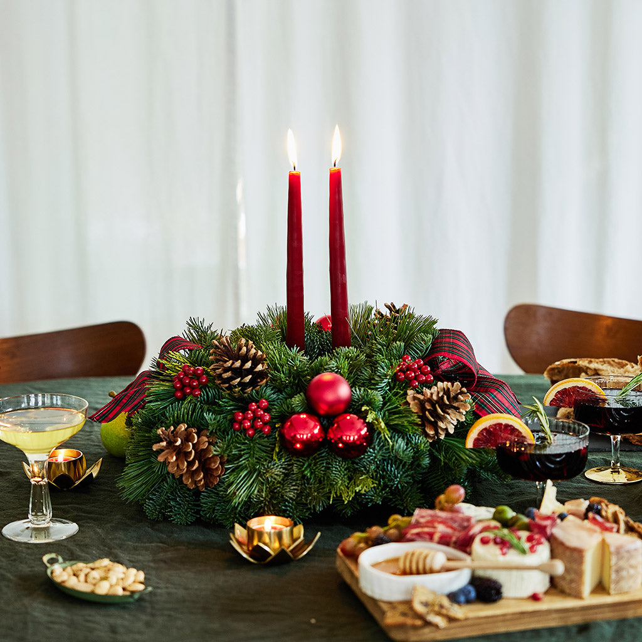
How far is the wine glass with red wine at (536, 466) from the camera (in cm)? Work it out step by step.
Edge pixels: (516, 478), (576, 420)
Physical size ≈ 9.7 cm
Apparent size = √((576 − 516)² + (478 − 420)²) = 83 px
Focal length ≈ 760 px
Distance from the camera = focal length × physical size / apparent size = 760 × 9.7 / 83 = 88.8 cm
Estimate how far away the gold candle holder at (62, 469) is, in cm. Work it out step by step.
Edge pixels: (23, 461), (90, 482)
Physical size ≈ 9.7 cm
Apparent size = √((90 − 23)² + (482 − 461)²) = 70 px
Distance from the camera = focal length × physical size / apparent size = 760 × 9.7 / 70 = 105.3 cm
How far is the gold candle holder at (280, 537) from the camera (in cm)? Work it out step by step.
Edge pixels: (229, 536), (320, 536)
Physical size ≈ 9.9 cm
Apparent size = 320 − 229 = 91 px
Distance from the camera = focal length × physical size / apparent size = 760 × 9.9 / 91 = 82.7 cm
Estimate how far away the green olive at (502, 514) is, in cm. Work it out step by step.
Edge pixels: (494, 508), (510, 519)
Physical size ≈ 1.9 cm
Apparent size = √((510 − 494)² + (519 − 508)²) = 19 px
Distance from the camera = focal length × physical size / apparent size = 760 × 1.9 / 19 = 76.0 cm
